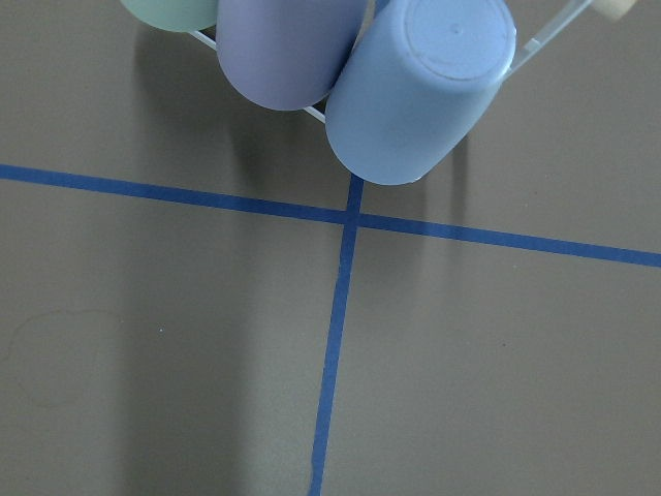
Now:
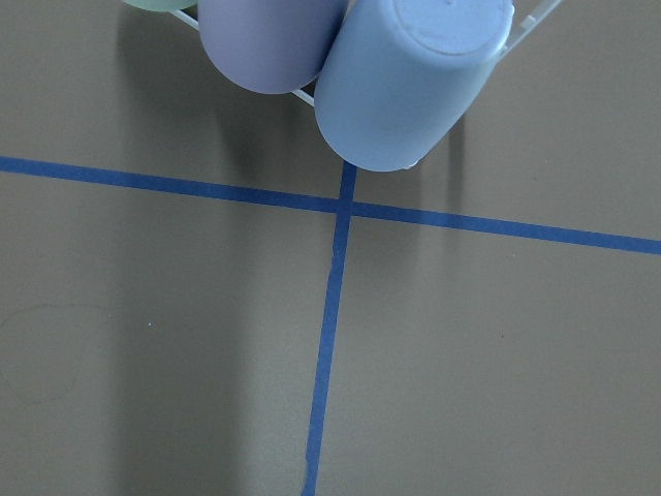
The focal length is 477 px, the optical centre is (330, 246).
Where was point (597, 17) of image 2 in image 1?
[596, 37]
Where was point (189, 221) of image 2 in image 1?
[201, 231]
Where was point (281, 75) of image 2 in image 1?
[294, 94]
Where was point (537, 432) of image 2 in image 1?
[537, 439]
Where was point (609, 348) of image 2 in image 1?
[608, 358]
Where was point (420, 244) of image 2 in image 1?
[424, 255]
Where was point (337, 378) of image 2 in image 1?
[342, 385]
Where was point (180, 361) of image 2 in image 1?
[190, 366]
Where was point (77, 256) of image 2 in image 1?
[92, 264]
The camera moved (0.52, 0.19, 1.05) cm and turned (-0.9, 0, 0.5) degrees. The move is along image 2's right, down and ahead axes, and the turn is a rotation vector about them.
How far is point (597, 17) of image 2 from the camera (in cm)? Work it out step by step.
In image 1: (596, 37)
Lens distortion: small
With the camera's turn undone = (596, 37) rotated by (0.9, 0, -0.5) degrees = (596, 26)
Parallax in y = 26 − 17 = 9 px, too small to triangulate
Depth by eye ≈ 33.6 cm
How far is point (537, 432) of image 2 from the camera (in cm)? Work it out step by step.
In image 1: (537, 439)
Lens distortion: small
With the camera's turn undone = (537, 439) rotated by (0.9, 0, -0.5) degrees = (537, 429)
Parallax in y = 429 − 432 = -3 px, too small to triangulate
Depth by eye ≈ 34.4 cm
